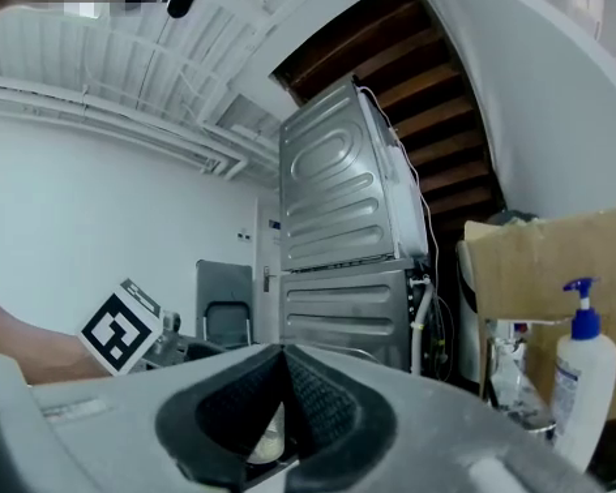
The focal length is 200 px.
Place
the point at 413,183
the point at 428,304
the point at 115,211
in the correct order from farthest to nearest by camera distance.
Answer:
the point at 115,211
the point at 413,183
the point at 428,304

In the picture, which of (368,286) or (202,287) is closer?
(368,286)

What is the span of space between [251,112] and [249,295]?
6.664 ft

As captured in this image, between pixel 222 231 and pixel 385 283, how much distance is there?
6.945 feet

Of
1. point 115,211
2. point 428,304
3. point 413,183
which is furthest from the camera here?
point 115,211

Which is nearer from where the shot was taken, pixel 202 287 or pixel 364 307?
pixel 364 307

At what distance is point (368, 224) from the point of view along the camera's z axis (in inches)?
24.29

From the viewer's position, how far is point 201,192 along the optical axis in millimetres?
2107

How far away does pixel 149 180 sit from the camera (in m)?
1.655

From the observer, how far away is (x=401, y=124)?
1.451 m

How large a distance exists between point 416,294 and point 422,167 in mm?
1602

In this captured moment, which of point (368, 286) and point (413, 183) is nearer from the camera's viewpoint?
point (368, 286)

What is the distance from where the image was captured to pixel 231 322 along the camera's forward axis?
188.8cm

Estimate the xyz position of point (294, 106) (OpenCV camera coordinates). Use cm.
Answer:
(-9.8, -126.7, 155.4)

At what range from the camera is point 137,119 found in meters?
1.243

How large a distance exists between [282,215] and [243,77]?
130.0 centimetres

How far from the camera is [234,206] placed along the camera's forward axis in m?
2.426

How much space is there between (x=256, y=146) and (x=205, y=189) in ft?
2.690

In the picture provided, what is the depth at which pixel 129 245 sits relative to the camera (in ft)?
4.728

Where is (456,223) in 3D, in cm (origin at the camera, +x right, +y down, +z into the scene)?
(164.1, -24.5, 194.2)

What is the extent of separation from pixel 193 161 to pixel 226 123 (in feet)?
1.954

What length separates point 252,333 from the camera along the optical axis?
6.737ft

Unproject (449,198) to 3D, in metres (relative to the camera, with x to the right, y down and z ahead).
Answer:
(1.463, -0.479, 1.806)
